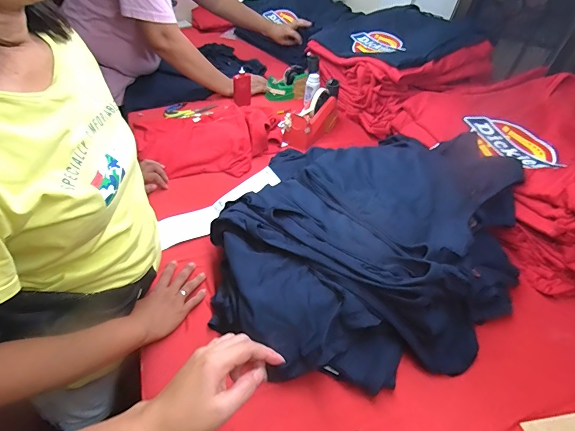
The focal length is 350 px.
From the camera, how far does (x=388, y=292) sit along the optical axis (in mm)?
497

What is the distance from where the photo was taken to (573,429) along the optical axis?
502mm

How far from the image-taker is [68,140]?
1.294 feet

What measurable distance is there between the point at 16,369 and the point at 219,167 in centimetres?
60.6

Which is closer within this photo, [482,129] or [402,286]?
[402,286]

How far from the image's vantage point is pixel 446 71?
1.004m

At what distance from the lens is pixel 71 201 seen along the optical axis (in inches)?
14.76

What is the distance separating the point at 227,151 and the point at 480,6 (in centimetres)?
118.2

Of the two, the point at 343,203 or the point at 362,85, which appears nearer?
the point at 343,203

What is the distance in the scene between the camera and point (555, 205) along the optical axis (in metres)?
0.644

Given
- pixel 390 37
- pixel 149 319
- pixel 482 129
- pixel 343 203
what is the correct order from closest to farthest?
pixel 149 319 < pixel 343 203 < pixel 482 129 < pixel 390 37

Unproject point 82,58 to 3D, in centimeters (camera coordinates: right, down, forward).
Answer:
(-29.3, -22.4, 47.5)

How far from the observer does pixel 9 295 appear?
0.344 meters

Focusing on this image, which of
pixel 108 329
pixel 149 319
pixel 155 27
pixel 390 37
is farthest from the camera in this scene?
pixel 390 37

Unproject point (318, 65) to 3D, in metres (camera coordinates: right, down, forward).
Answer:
(0.103, -0.520, 1.222)

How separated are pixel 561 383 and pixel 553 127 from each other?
547 millimetres

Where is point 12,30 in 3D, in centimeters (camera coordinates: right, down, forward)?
(-28.9, -19.5, 34.3)

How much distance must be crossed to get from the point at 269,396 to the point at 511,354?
0.386 m

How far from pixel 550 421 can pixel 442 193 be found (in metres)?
0.351

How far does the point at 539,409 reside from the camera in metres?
0.520

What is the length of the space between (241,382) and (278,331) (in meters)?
0.161

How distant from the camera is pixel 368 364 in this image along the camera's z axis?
500 millimetres

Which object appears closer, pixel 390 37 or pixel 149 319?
pixel 149 319
